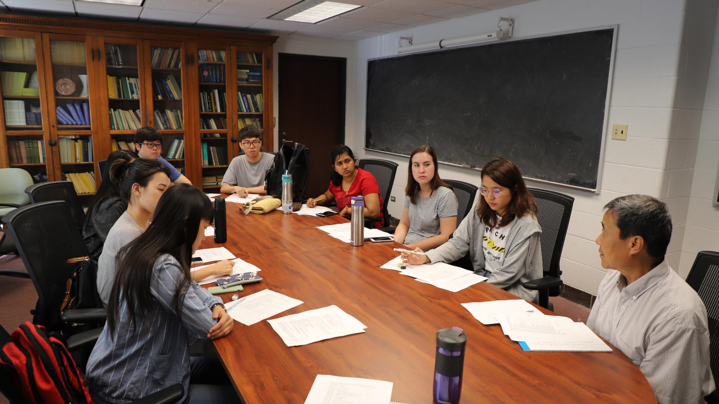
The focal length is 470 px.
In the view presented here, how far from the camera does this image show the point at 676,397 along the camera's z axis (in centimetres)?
128

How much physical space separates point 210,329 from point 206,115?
4.42 m

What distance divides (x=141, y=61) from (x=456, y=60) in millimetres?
3290

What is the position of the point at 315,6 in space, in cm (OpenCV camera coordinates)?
(-40, -179, 433)

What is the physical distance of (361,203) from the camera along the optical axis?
2.46 m

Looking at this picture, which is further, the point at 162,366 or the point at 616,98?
the point at 616,98

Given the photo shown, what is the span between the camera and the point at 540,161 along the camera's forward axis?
153 inches

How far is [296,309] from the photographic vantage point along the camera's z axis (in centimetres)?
170

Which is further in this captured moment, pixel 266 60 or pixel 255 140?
pixel 266 60

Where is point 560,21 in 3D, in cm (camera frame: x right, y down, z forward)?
(155, -139, 362)

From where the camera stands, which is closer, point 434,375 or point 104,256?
point 434,375

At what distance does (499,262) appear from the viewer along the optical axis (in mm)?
2229

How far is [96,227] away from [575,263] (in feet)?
10.7

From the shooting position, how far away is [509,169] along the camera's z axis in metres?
2.14

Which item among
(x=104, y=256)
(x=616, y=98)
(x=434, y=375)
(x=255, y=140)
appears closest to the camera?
(x=434, y=375)

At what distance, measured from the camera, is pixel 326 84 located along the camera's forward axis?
639cm

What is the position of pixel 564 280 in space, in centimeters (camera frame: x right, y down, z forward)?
(164, 63, 377)

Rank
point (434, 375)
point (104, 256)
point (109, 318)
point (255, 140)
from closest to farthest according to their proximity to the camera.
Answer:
point (434, 375) → point (109, 318) → point (104, 256) → point (255, 140)

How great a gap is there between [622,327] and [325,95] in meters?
5.44

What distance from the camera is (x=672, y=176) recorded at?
309cm

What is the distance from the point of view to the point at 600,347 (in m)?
1.43

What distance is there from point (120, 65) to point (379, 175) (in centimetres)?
318

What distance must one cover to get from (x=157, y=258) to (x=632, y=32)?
10.7 ft
